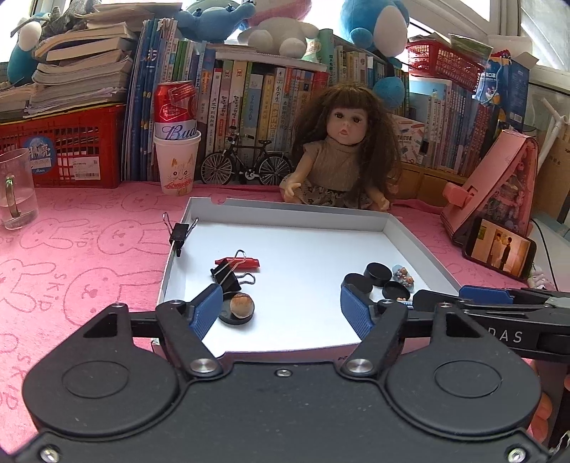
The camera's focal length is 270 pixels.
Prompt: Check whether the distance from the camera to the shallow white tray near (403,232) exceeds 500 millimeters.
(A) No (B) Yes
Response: A

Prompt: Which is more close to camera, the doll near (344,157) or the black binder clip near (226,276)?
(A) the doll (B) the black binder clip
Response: B

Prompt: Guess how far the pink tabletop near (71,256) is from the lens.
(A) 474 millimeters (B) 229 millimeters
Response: B

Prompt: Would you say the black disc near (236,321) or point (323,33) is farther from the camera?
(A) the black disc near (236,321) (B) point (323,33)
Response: B

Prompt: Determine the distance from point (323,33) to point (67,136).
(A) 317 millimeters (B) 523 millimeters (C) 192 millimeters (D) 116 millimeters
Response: B

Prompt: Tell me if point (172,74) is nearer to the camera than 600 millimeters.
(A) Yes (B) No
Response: A

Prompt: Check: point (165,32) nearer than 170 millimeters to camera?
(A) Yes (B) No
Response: B

